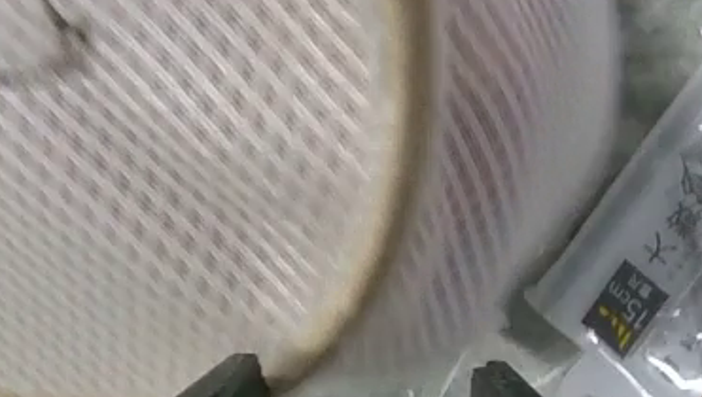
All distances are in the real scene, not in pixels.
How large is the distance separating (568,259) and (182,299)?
0.493 feet

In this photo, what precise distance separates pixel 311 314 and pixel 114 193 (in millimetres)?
39

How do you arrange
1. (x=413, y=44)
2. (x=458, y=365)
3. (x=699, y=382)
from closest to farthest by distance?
(x=413, y=44)
(x=699, y=382)
(x=458, y=365)

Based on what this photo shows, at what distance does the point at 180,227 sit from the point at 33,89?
0.033 meters

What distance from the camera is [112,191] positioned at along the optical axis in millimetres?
143

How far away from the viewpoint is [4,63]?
13.9cm

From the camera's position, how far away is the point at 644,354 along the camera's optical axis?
0.235 meters

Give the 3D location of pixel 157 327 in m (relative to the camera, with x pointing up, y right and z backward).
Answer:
(-0.024, -0.035, -0.152)

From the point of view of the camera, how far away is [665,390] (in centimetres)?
22.9

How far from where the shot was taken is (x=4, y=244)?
0.155 meters

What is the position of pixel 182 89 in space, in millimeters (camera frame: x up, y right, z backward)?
(17, -26, -132)

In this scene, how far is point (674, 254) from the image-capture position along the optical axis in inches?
9.24

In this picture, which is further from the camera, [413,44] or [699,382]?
[699,382]

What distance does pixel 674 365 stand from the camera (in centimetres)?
22.9

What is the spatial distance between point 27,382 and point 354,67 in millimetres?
97

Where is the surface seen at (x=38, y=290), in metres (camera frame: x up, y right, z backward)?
(-0.018, -0.059, -0.157)

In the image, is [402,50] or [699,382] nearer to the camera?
[402,50]

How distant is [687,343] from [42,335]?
0.170 m

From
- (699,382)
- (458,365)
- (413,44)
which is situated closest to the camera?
(413,44)

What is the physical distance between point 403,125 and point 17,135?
0.068 m

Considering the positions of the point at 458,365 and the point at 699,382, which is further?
the point at 458,365

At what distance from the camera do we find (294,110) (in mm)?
128

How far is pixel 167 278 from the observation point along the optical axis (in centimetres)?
14.7
